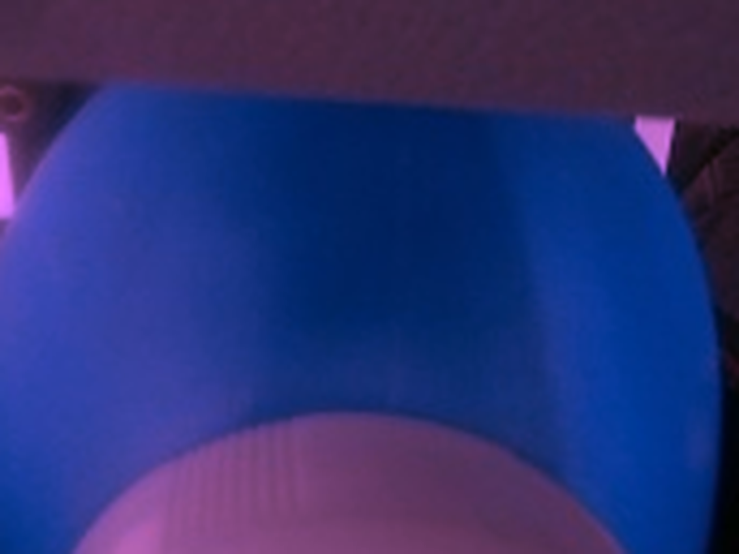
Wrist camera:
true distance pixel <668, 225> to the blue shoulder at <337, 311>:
3.1 cm.
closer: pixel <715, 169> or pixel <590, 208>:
Pixel <590, 208>.
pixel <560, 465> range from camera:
6.9 cm.
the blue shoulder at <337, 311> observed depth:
6.5 cm.
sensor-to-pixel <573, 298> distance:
7.2 cm.
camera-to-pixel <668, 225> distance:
8.1 cm.
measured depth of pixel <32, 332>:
6.7 cm.
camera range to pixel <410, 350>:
6.6 cm.
